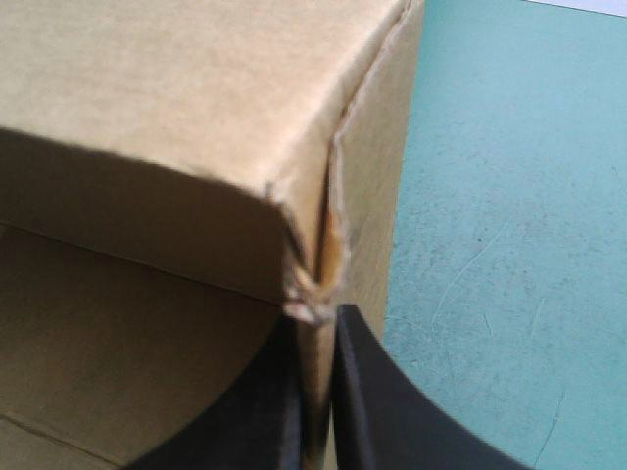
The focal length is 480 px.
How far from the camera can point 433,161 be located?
350mm

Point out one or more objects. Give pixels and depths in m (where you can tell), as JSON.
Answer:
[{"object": "teal-green cover", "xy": [490, 196], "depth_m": 0.328}, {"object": "box", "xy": [197, 98]}]

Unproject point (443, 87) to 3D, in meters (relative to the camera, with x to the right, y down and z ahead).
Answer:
(0.109, -0.104, 0.404)

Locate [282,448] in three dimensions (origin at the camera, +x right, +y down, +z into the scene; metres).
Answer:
(-0.004, 0.031, 0.063)

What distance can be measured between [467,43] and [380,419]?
1.432ft

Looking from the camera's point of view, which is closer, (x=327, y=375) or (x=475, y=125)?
(x=327, y=375)

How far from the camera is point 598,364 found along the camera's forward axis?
253 millimetres

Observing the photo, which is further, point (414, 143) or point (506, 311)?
point (414, 143)

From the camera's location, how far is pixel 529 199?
32.5cm

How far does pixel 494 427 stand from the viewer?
0.234 meters

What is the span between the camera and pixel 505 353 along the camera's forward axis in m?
0.258

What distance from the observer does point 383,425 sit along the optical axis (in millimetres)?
70

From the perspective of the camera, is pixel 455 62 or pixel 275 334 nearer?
pixel 275 334

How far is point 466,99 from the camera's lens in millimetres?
394

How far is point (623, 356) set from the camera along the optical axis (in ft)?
0.838

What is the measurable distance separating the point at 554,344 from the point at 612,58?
11.63 inches

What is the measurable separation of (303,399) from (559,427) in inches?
7.95
